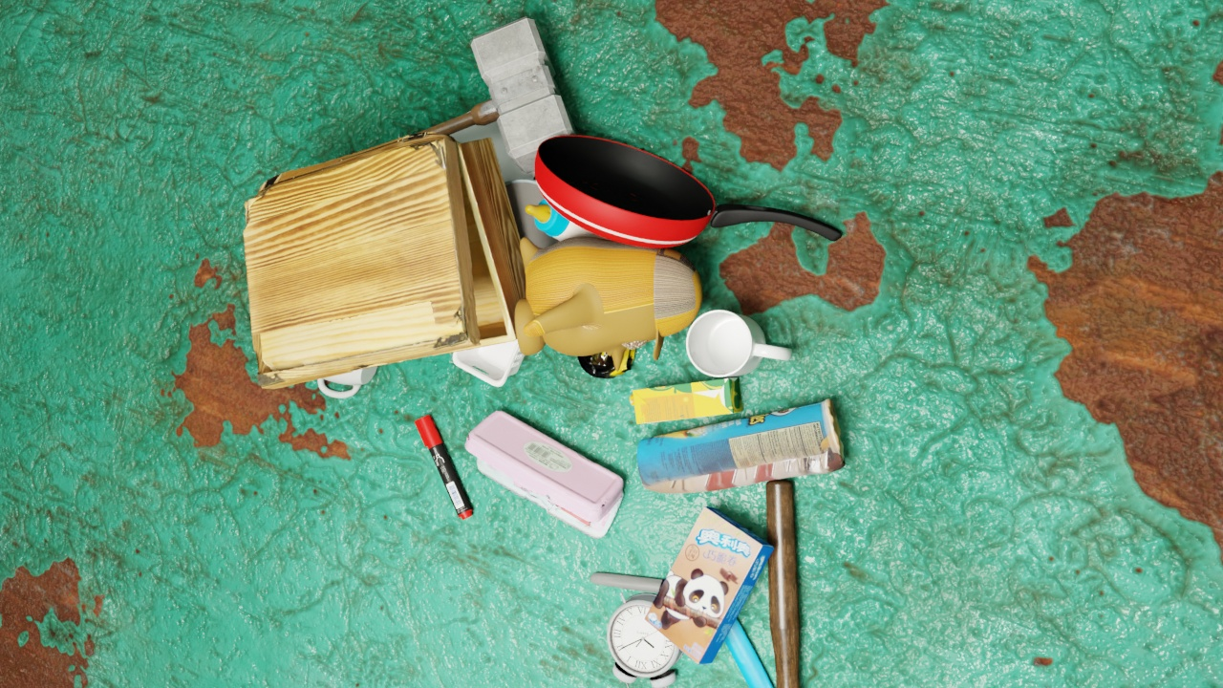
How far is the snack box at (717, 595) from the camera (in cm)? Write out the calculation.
Endpoints: (740, 525), (674, 644)
Real span ≈ 15.3 cm
Span in the image = √((740 − 674)² + (644 − 525)²) = 136 px
Focal length ≈ 880 px
Depth = focal length × real span / span in the image = 880 × 15.3 / 136 = 99.0 cm
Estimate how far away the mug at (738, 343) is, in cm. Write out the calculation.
Endpoints: (685, 349), (791, 349)
Real span ≈ 12.0 cm
Span in the image = 791 − 685 = 106 px
Depth = focal length × real span / span in the image = 880 × 12.0 / 106 = 99.6 cm
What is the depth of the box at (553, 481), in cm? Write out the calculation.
Endpoints: (470, 431), (616, 513)
Real span ≈ 21.0 cm
Span in the image = √((616 − 470)² + (513 − 431)²) = 167 px
Depth = focal length × real span / span in the image = 880 × 21.0 / 167 = 110.7 cm
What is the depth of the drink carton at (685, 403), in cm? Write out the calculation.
Endpoints: (633, 407), (740, 394)
Real span ≈ 12.6 cm
Span in the image = √((740 − 633)² + (407 − 394)²) = 108 px
Depth = focal length × real span / span in the image = 880 × 12.6 / 108 = 102.7 cm
